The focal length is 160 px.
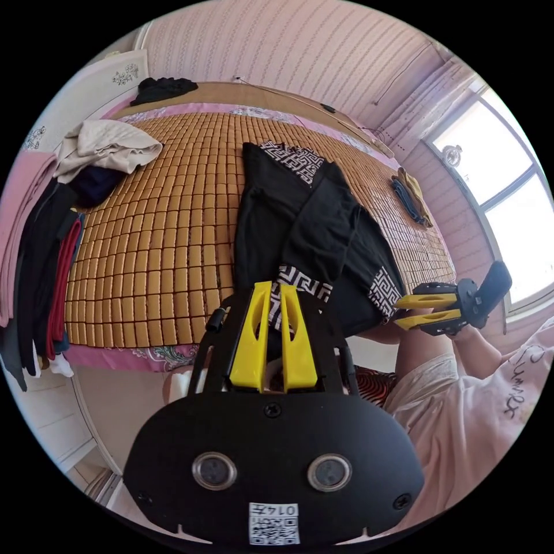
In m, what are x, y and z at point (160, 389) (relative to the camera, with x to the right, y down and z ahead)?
(-0.555, 0.491, 0.528)

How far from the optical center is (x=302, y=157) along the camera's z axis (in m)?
0.425

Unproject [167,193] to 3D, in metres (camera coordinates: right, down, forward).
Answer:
(-0.235, -0.187, 0.258)

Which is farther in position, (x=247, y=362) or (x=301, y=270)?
(x=301, y=270)

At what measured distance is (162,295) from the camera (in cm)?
21.4

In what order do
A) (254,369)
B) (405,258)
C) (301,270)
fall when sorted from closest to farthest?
(254,369) < (301,270) < (405,258)

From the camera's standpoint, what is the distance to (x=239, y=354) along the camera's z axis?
7.0cm

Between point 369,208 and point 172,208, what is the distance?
566mm

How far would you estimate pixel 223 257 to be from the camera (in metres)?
0.259

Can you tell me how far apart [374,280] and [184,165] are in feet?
1.788

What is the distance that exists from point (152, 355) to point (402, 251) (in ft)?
2.361

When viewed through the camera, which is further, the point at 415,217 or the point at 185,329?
the point at 415,217

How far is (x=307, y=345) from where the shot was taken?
0.245 ft

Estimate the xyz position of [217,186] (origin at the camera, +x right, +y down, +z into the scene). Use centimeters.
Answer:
(-13.5, -20.8, 29.8)

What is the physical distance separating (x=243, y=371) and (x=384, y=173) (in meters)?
1.095

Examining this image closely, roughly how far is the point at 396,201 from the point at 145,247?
3.079ft

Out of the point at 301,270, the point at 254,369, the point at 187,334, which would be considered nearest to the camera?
the point at 254,369

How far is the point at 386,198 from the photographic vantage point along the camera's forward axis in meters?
0.565

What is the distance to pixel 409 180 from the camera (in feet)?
1.945

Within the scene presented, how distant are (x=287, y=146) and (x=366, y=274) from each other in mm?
477

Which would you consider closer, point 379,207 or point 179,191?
point 179,191

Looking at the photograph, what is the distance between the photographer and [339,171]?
0.451m

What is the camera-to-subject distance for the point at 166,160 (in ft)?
0.920
